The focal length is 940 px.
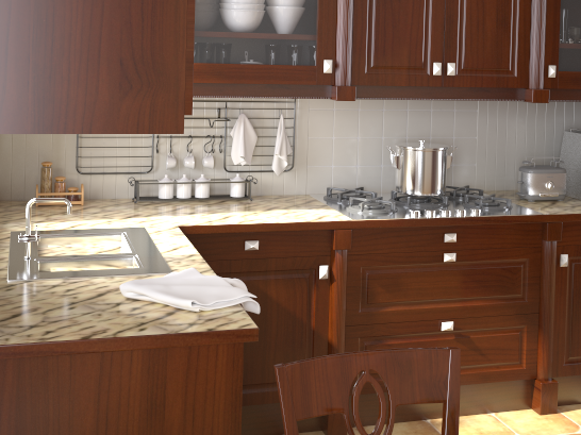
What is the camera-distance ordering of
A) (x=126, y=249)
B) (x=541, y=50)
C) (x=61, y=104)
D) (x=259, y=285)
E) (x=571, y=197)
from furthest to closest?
1. (x=571, y=197)
2. (x=541, y=50)
3. (x=259, y=285)
4. (x=126, y=249)
5. (x=61, y=104)

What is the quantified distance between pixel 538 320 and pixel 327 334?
35.6 inches

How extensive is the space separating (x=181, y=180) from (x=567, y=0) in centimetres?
177

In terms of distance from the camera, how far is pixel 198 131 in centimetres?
396

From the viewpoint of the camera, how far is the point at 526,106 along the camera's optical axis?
4.35 m

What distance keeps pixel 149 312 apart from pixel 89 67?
0.63m

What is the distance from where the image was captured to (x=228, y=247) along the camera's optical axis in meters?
3.48

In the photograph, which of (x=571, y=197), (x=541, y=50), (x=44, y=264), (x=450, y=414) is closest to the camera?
(x=450, y=414)

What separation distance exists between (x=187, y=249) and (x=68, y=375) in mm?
923

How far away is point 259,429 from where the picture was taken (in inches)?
144

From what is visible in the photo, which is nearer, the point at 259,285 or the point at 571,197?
the point at 259,285

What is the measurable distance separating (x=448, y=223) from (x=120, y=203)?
129 centimetres

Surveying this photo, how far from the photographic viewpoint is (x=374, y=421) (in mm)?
3790

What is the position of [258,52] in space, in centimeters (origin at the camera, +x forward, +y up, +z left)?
(350, 62, 12)

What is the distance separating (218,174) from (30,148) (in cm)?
77

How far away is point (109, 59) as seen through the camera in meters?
2.04

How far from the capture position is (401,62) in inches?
144

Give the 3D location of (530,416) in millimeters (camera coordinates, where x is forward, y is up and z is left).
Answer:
(3904, -790, -965)

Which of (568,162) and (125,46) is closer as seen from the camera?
(125,46)

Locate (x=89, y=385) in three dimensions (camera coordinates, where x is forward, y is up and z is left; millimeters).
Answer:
(2148, -359, 434)

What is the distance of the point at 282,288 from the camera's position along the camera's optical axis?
3567 mm

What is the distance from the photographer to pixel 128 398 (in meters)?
2.17

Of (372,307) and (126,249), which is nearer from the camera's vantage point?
(126,249)
